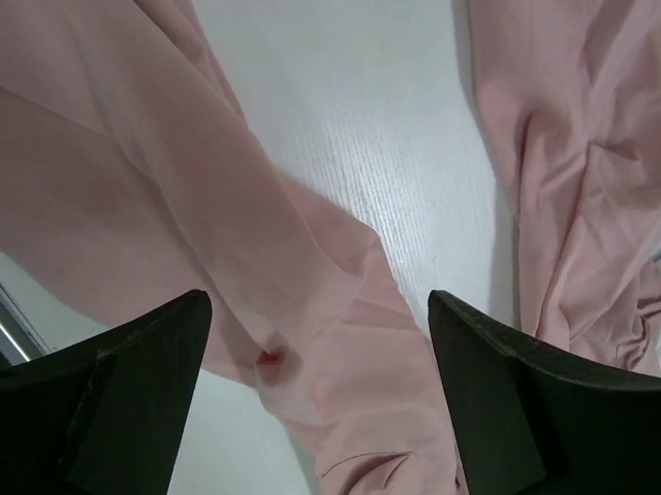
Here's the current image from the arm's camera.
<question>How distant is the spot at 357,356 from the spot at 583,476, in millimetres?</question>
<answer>206</answer>
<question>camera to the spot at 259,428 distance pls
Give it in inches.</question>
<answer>11.6</answer>
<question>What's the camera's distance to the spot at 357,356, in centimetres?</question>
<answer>26.5</answer>
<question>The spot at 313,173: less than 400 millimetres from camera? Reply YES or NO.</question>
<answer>YES</answer>
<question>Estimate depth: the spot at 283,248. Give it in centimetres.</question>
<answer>21.3</answer>
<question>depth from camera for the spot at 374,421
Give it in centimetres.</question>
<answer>29.1</answer>
